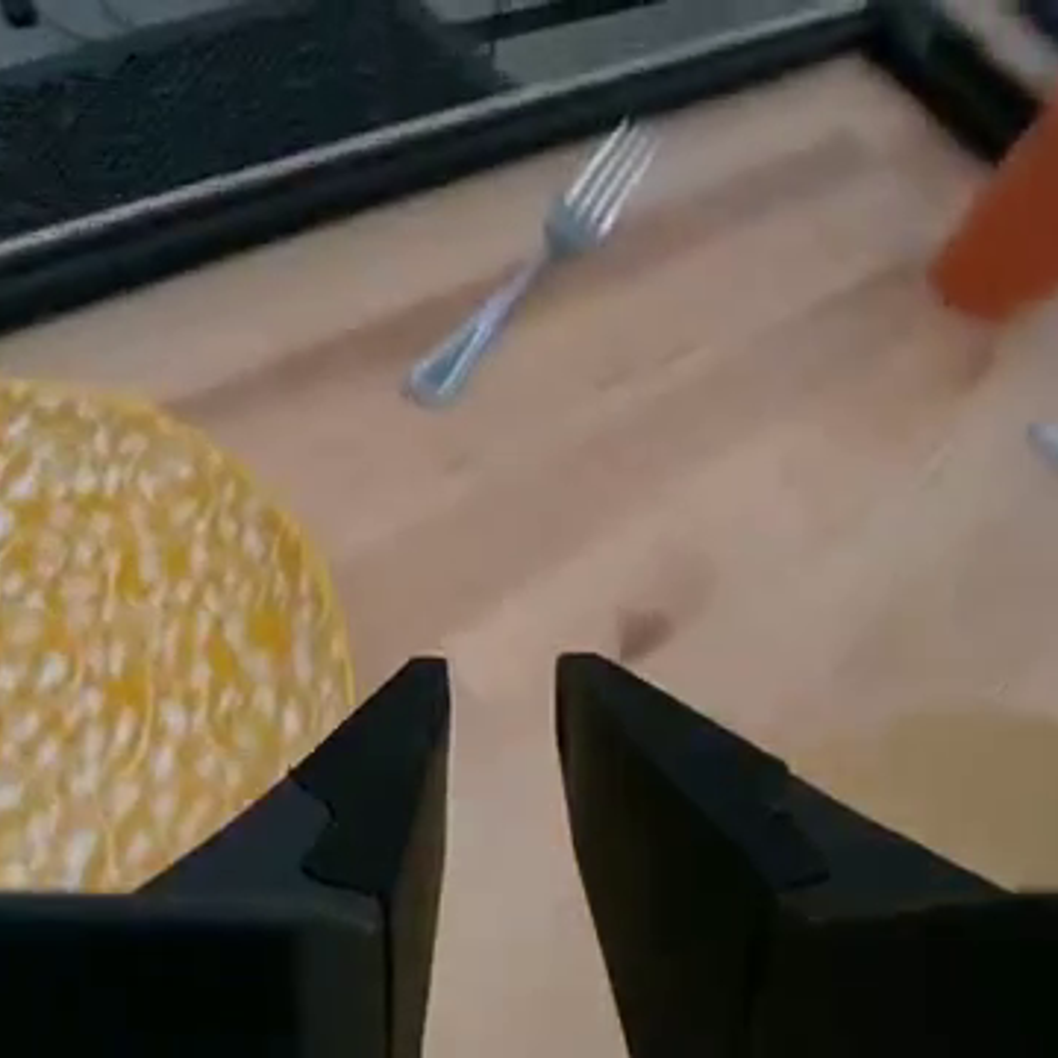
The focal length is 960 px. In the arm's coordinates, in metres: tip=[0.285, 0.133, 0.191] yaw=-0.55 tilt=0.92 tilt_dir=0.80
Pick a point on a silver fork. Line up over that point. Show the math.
Silver fork: at (580, 216)
Where the gripper would land: (261, 946)
Gap right in the image ≈ 0.123 m
Gap up in the image ≈ 0.331 m
Image right, in the arm's axes = (cos(yaw), sin(yaw)) = (cos(-0.55), sin(-0.55)) = (0.853, -0.523)
Image up, in the arm's axes = (-sin(yaw), cos(yaw)) = (0.523, 0.853)
Move = gap right * image right + gap up * image up = 0.123 * (0.853, -0.523) + 0.331 * (0.523, 0.853) = (0.278, 0.218) m
New position = tip + move = (0.285, 0.133) + (0.278, 0.218) = (0.563, 0.351) m
Length of the move = sqrt(0.278^2 + 0.218^2) = 0.353 m
Lined up already (within 0.02 m)? 0.353 >= 0.02, so no
